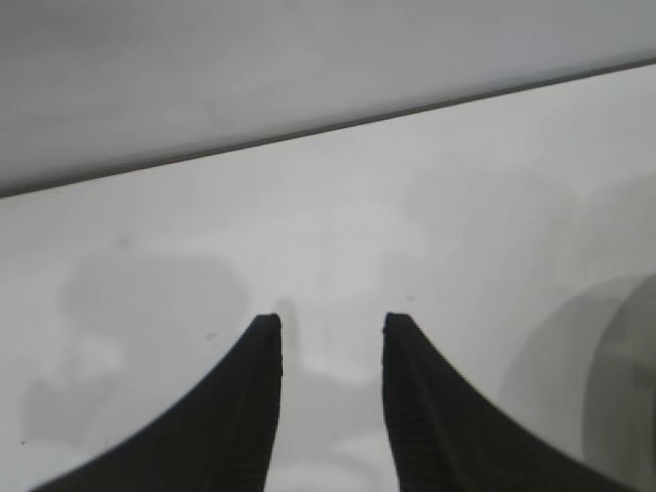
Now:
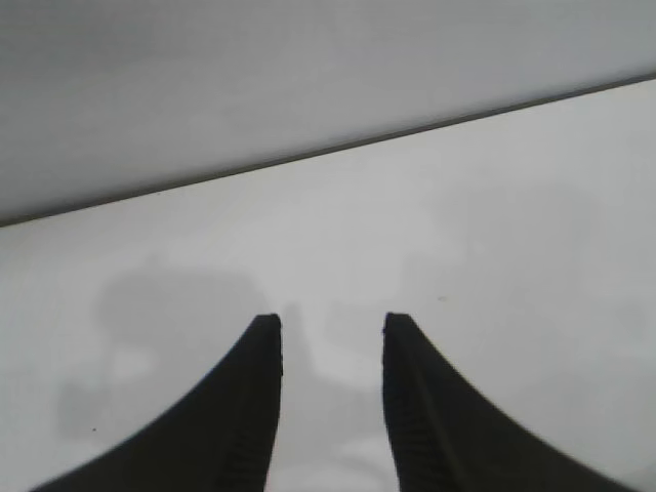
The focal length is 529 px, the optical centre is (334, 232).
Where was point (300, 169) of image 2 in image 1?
[280, 151]
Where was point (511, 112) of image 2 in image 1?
[492, 98]
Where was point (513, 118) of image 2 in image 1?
[493, 104]
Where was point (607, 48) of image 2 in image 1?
[587, 36]
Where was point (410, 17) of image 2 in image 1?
out of view
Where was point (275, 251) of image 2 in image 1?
[253, 235]
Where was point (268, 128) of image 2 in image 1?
[246, 108]
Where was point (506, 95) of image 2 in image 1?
[487, 81]
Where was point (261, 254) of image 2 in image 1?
[239, 238]
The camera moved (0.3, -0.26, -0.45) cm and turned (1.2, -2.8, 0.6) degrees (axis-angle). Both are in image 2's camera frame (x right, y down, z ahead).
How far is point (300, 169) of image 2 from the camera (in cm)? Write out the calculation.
Same point in image 1: (280, 151)
Lens distortion: small
Without the rotation = (280, 151) rotated by (-1.2, 2.8, -0.6) degrees = (305, 163)
Disparity in y = 163 - 169 = -6 px, too small to triangulate
Depth by eye ≈ 31.1 cm
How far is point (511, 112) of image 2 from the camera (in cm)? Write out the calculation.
Same point in image 1: (492, 98)
Lens distortion: small
Without the rotation = (492, 98) rotated by (-1.2, 2.8, -0.6) degrees = (518, 106)
Disparity in x = 518 - 511 = 7 px, too small to triangulate
Depth by eye ≈ 34.1 cm
